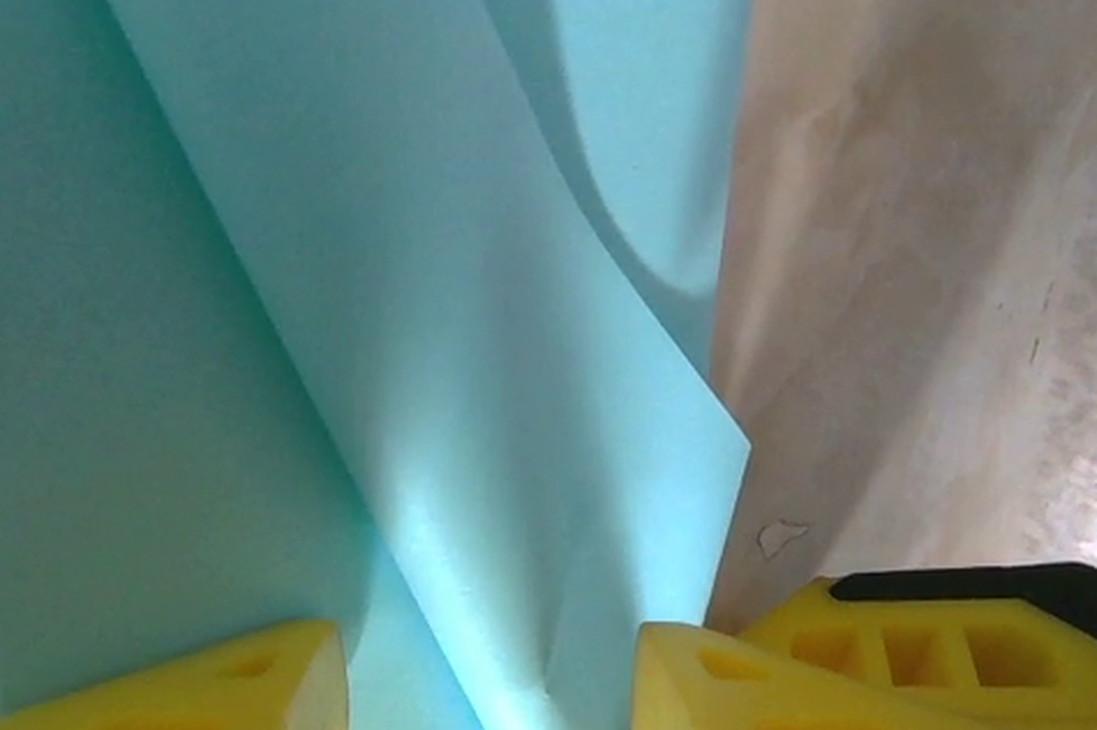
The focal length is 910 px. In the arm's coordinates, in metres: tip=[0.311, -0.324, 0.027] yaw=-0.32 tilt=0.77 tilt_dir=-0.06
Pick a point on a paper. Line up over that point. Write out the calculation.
Paper: at (543, 458)
Spot straight below the gripper: (480, 660)
Offset right in the image: about 0.009 m
Offset up in the image: about 0.021 m
Image right, in the arm's axes = (cos(yaw), sin(yaw)) = (cos(-0.32), sin(-0.32)) = (0.949, -0.315)
Image up, in the arm's axes = (-sin(yaw), cos(yaw)) = (0.315, 0.949)
Move = offset right * image right + offset up * image up = 0.009 * (0.949, -0.315) + 0.021 * (0.315, 0.949) = (0.015, 0.017) m
New position = tip + move = (0.311, -0.324) + (0.015, 0.017) = (0.326, -0.307) m
Distance to move = sqrt(0.015^2 + 0.017^2) = 0.023 m
Already lined up (within 0.02 m)? 0.023 >= 0.02, so no
